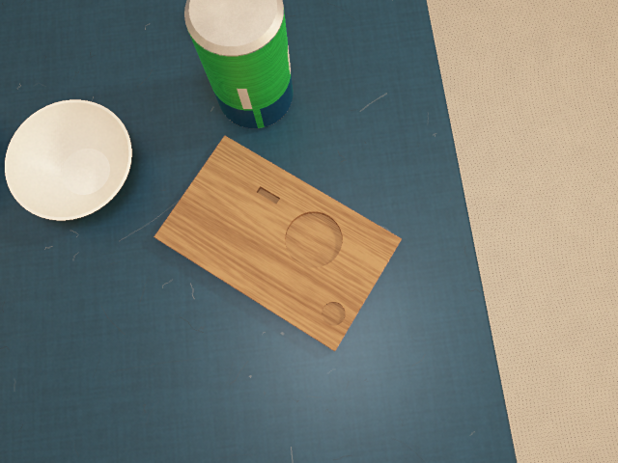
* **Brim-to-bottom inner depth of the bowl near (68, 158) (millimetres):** 31
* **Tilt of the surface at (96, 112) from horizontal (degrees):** 53
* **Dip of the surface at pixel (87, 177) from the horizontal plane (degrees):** 0
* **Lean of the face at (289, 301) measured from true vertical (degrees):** 90
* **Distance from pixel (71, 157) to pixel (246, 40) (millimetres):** 209
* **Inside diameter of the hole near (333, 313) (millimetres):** 18
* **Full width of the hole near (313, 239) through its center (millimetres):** 46
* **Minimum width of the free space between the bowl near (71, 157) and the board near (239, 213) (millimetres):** 43
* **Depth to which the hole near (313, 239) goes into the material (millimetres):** 5
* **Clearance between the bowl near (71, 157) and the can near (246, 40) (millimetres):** 77
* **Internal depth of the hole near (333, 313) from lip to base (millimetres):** 4
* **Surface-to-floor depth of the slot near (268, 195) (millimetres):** 5
